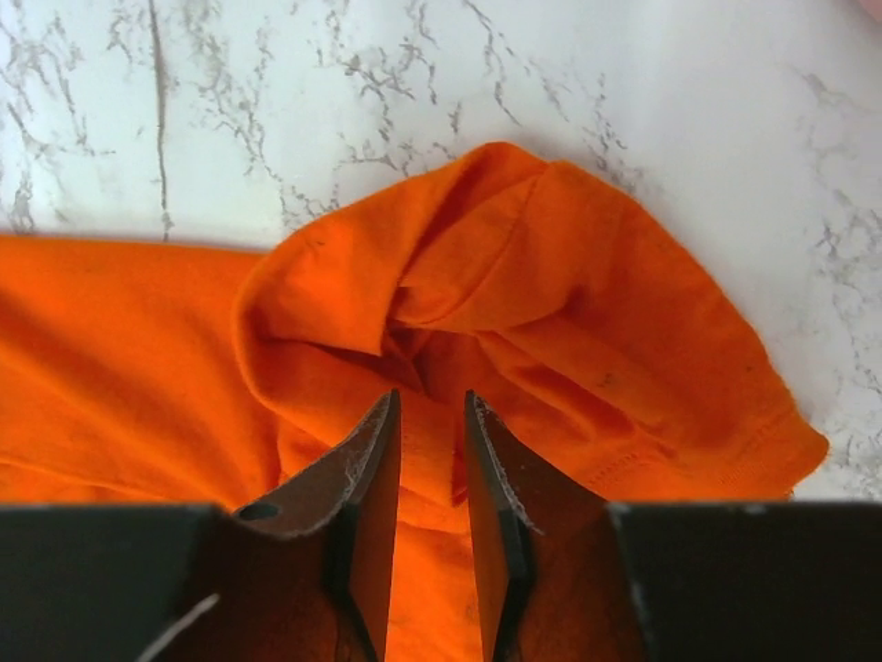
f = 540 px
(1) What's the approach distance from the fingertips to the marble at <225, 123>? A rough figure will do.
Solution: I'd say 11 cm.
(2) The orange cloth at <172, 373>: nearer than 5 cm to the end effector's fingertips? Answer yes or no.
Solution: No
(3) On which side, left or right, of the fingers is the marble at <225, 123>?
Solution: Easy: left.
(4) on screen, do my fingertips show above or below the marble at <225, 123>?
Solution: In the image, the fingertips are below the marble at <225, 123>.
